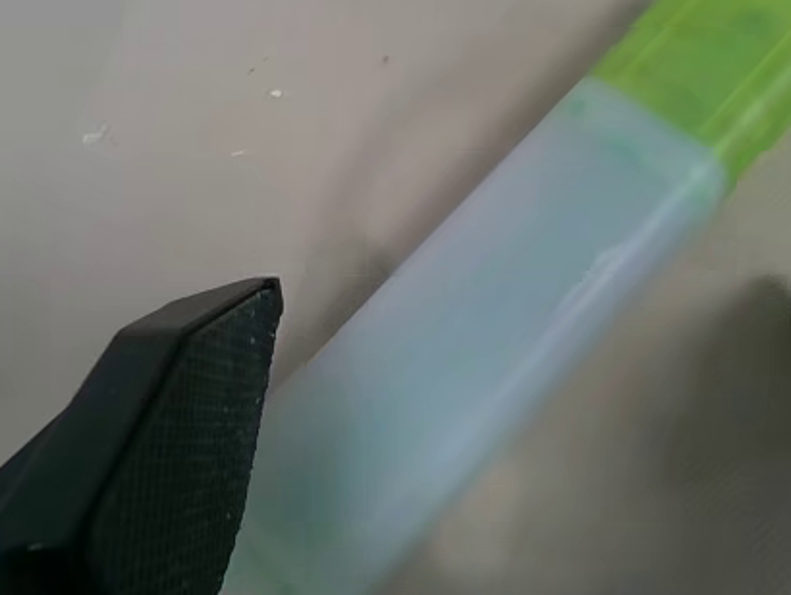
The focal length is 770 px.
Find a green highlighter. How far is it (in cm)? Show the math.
Position in the image: (381, 427)
Edge pixels: (454, 213), (596, 341)
Span in pixels = sqrt((596 - 454)^2 + (341 - 213)^2) = 191 px
Physical span: about 2.4 cm
Distance = focal length * physical span / span in pixels = 770 * 2.4 / 191 = 9.7 cm
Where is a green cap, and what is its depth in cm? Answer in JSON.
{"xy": [757, 26], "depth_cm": 10.1}
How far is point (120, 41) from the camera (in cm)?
13.5
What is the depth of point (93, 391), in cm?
6.5
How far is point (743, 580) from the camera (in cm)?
8.9
